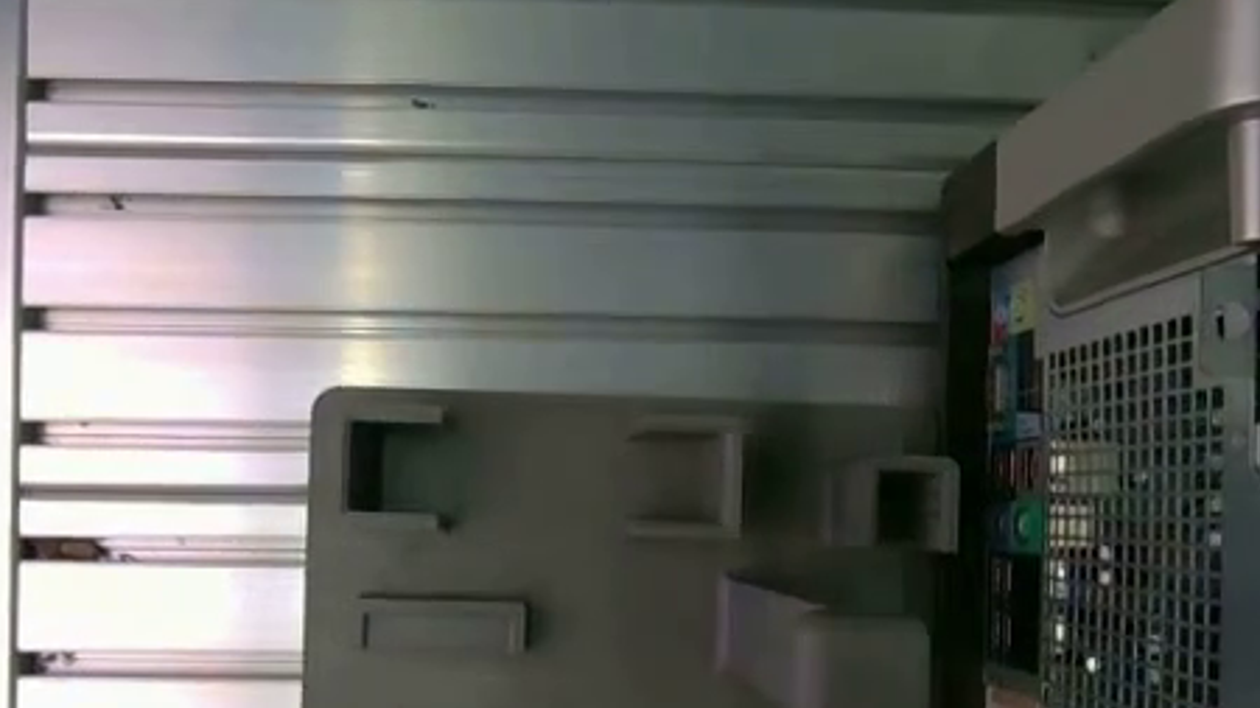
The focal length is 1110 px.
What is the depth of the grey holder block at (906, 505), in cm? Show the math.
Actual span ≈ 4.2 cm
Opposite edges: (827, 505), (956, 505)
Span in pixels = 956 - 827 = 129 px
Depth = focal length × actual span / span in pixels = 1110 × 4.2 / 129 = 36.1 cm
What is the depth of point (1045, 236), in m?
0.33
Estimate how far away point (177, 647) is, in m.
0.38
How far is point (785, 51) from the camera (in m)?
0.39
